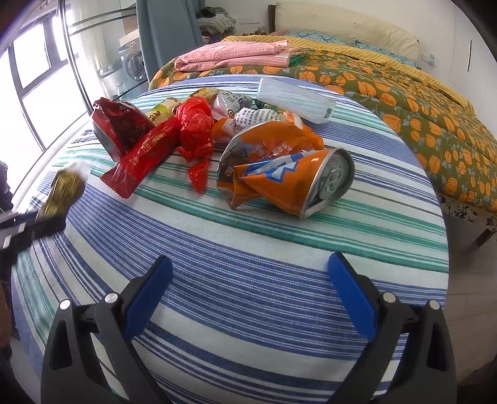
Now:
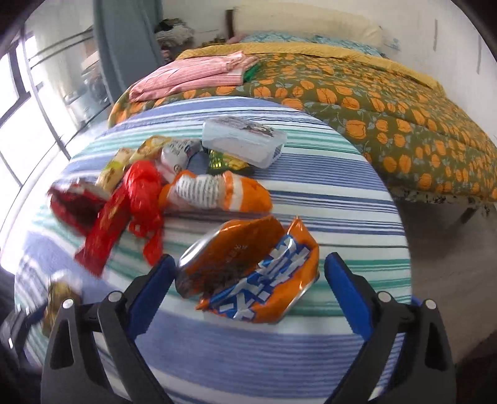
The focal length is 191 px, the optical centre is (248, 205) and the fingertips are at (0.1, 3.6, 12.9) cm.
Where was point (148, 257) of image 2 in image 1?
[191, 176]
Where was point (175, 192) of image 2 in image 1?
[232, 122]
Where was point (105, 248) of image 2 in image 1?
[140, 171]
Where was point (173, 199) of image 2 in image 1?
[229, 129]
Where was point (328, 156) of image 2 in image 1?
[371, 131]
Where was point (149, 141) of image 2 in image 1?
[203, 88]
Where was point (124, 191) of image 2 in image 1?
[174, 121]
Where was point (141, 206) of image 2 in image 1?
[195, 128]
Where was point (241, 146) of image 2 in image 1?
[295, 102]
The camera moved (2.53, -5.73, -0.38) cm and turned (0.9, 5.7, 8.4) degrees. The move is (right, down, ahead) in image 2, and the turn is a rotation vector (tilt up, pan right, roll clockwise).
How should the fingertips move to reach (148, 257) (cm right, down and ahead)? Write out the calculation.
Match in image 1: (191, 176)
Lens distortion: too large to triangulate
Estimated depth ~ 14.5 cm
Right of the camera ~ -8.7 cm
Down from the camera ~ 4.5 cm
From the fingertips = (right, down, depth) - fingertips = (-8.7, 4.5, 14.5) - (0.1, 3.6, 12.9) = (-8.8, 0.9, 1.6) cm
If I closed now, would that point be between the fingertips? no
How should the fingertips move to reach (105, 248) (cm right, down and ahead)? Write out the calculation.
Match in image 1: (140, 171)
Lens distortion: too large to triangulate
Estimated depth ~ 14.8 cm
Right of the camera ~ -14.4 cm
Down from the camera ~ 4.2 cm
From the fingertips = (right, down, depth) - fingertips = (-14.4, 4.2, 14.8) - (0.1, 3.6, 12.9) = (-14.5, 0.6, 1.9) cm
If I closed now, would that point be between the fingertips? no
